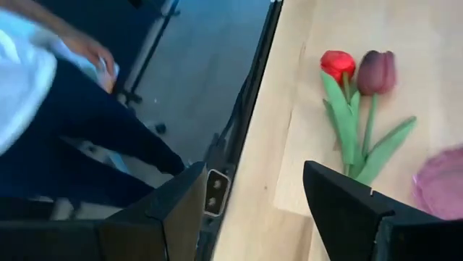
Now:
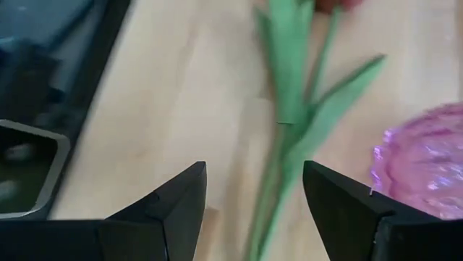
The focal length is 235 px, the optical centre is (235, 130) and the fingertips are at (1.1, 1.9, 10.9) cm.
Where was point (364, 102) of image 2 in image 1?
[405, 148]
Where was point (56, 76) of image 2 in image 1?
[224, 147]
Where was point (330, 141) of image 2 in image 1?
[382, 176]
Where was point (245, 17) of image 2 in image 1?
[320, 103]
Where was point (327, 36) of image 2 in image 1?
[373, 109]
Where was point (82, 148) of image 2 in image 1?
[234, 188]
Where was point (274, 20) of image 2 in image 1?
[334, 107]
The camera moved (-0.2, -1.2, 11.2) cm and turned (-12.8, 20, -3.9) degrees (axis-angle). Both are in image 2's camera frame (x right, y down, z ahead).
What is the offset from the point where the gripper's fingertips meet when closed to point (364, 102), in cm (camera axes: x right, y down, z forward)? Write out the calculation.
In image 1: (405, 148)
Lens distortion: small
Without the rotation = (405, 148) rotated by (12.8, -20, 3.9) degrees = (302, 103)
Disparity in x = 302 - 364 = -62 px
Pixels from centre = 302 - 235 = 67 px
Depth = (focal length · move right - pixels from centre · move ahead) / disparity = (235 · (-0.2) - 67 · 11.2) / (-62) = (-47 - 750.4) / (-62) = -797.4 / (-62) = 12.9 cm
Right of the camera = (x - centre x) · depth / focal length = (364 - 235) · 12.9 / 235 = 7.1 cm
Down from the camera = (y - centre y) · depth / focal length = (102 - 130) · 12.9 / 235 = -1.5 cm
From the fingertips = (right, down, depth) - fingertips = (7.1, -1.5, 12.9) - (1.1, 1.9, 10.9) = (6.0, -3.4, 2.0) cm
Between the fingers? no
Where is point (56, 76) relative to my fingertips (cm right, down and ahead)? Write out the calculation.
In image 1: (224, 147)
Lens distortion: small
Without the rotation = (224, 147) rotated by (12.8, -20, 3.9) degrees = (137, 89)
Disparity in x = 137 - 56 = 81 px
Pixels from centre = 137 - 235 = -98 px
Depth = (focal length · move right - pixels from centre · move ahead) / disparity = (235 · (-0.2) - (-98) · 11.2) / 81 = (-47 - (-1097.6)) / 81 = 1050.6 / 81 = 13.0 cm
Right of the camera ≈ -10.1 cm
Down from the camera ≈ -3.0 cm
From the fingertips = (right, down, depth) - fingertips = (-10.1, -3.0, 13.0) - (1.1, 1.9, 10.9) = (-11.2, -4.9, 2.1) cm
Between the fingers? no
